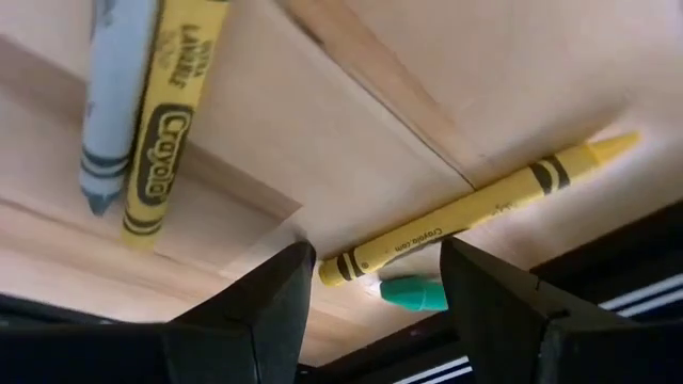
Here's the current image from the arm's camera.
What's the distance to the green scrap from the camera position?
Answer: Approx. 12 centimeters
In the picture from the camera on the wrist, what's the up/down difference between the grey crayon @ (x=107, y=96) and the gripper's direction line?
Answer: Up by 5 centimeters
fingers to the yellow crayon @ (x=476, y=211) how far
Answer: Approx. 3 centimeters
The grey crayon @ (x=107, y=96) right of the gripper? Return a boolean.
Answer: False
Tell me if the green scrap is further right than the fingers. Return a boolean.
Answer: True
